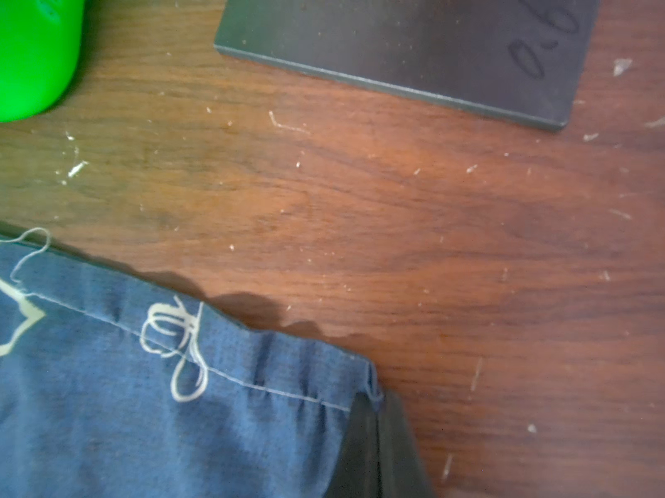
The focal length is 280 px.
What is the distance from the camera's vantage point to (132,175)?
13.3cm

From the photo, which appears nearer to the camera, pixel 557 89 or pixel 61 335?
pixel 557 89

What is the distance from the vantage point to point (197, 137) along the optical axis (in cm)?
12.8

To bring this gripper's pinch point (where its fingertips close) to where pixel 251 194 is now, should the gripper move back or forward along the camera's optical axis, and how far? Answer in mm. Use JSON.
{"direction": "forward", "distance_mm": 25}

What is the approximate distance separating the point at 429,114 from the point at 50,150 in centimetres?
17.4

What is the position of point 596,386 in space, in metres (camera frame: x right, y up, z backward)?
(0.086, -0.042, -0.084)

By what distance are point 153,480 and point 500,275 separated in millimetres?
141

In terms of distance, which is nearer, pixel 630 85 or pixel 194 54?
pixel 630 85

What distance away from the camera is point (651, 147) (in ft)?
0.285

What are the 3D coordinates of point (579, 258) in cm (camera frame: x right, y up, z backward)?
(8.5, -0.3, -8.9)

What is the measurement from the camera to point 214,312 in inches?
4.30

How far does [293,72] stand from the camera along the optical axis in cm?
11.9

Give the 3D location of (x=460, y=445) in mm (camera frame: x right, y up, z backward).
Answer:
(43, -62, -91)

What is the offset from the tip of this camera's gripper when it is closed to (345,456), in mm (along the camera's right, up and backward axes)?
(-6, 5, 29)

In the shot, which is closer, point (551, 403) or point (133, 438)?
point (551, 403)

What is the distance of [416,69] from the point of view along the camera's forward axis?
4.05 inches

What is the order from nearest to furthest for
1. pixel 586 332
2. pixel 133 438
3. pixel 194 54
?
pixel 586 332 < pixel 133 438 < pixel 194 54

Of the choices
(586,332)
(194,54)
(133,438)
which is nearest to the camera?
(586,332)

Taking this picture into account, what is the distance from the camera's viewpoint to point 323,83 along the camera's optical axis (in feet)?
0.379

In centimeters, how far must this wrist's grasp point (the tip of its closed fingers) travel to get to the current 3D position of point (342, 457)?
3.1

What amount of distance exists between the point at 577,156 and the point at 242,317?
0.136m

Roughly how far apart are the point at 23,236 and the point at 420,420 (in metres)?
0.189

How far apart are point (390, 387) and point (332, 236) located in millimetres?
55

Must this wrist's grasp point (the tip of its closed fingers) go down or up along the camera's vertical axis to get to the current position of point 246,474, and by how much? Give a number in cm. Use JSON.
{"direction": "down", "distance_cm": 2.1}

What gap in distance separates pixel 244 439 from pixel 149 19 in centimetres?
17.6

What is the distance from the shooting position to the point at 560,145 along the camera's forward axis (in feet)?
0.306

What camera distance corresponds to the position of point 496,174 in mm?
98
